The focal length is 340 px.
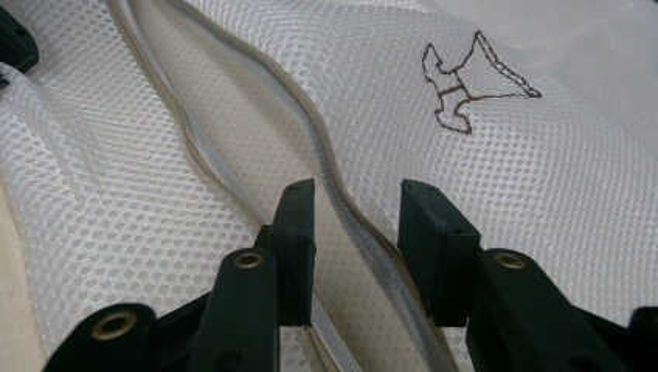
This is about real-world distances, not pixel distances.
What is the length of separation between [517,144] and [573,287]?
7.4cm

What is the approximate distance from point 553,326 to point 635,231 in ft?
0.563

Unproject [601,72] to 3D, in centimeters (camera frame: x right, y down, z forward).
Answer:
(19.7, -8.2, 24.2)

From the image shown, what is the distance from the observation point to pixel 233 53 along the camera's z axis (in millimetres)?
176

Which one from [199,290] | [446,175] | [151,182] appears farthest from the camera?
[446,175]

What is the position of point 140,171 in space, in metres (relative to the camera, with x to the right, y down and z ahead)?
(-0.074, -0.006, 0.133)

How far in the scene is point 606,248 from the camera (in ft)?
0.544

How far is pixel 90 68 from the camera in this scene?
167 millimetres

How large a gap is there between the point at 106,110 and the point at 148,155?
0.041 meters

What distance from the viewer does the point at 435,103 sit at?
18.4 cm

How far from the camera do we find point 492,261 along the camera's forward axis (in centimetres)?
7.0

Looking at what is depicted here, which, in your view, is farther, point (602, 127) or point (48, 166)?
point (602, 127)

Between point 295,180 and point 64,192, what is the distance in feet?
0.260

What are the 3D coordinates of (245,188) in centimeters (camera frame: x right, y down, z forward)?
(-3.3, 0.1, 13.7)

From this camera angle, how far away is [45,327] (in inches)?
3.50

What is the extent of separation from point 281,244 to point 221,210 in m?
0.060

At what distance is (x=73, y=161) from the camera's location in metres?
0.123

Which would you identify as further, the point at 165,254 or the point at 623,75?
the point at 623,75

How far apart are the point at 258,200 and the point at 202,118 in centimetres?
6.0

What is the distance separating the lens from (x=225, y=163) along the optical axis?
14.6 cm

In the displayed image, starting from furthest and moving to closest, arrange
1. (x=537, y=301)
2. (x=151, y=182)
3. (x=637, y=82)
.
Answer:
(x=637, y=82), (x=151, y=182), (x=537, y=301)

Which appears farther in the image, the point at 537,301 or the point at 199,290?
the point at 199,290

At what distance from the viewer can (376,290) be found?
0.114 meters
